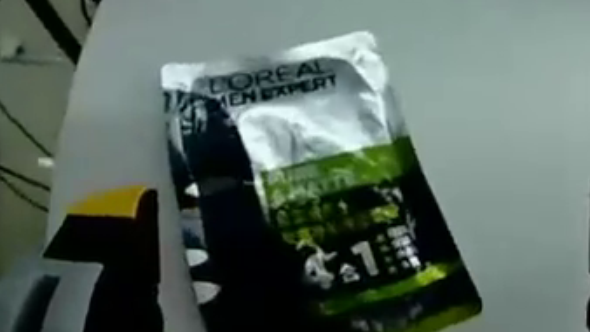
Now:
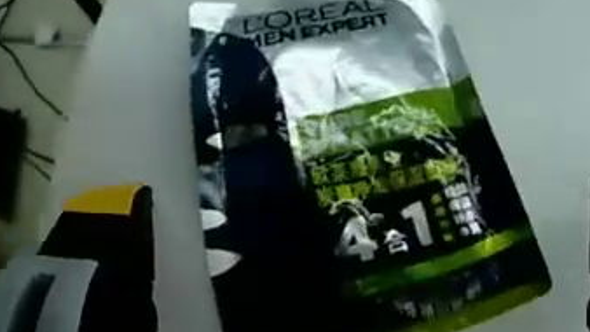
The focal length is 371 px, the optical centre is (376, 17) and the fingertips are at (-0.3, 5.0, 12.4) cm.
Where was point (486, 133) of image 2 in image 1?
[421, 182]
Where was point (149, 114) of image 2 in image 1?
[132, 162]
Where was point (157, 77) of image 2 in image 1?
[137, 129]
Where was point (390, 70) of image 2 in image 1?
[339, 129]
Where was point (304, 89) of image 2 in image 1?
[266, 146]
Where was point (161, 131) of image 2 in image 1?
[144, 179]
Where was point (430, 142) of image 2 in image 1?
[375, 190]
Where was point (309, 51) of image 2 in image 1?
[269, 111]
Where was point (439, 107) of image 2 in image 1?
[382, 161]
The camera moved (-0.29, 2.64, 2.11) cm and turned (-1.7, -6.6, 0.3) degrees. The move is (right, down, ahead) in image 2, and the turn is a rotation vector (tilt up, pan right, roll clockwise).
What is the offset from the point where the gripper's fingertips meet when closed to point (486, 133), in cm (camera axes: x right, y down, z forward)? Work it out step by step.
In image 1: (421, 182)
Lens distortion: too large to triangulate
Estimated depth ≈ 13.8 cm
Right of the camera ≈ 4.4 cm
Down from the camera ≈ 4.6 cm
Offset = (right, down, depth) - fingertips = (4.4, 4.6, 13.8) - (-0.3, 5.0, 12.4) = (4.7, -0.4, 1.4) cm
Between the fingers? maybe
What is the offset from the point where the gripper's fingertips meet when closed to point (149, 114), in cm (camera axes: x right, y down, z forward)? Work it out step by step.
In image 1: (132, 162)
Lens distortion: too large to triangulate
Estimated depth ≈ 13.8 cm
Right of the camera ≈ -10.1 cm
Down from the camera ≈ 4.3 cm
Offset = (right, down, depth) - fingertips = (-10.1, 4.3, 13.8) - (-0.3, 5.0, 12.4) = (-9.8, -0.7, 1.4) cm
Between the fingers? no
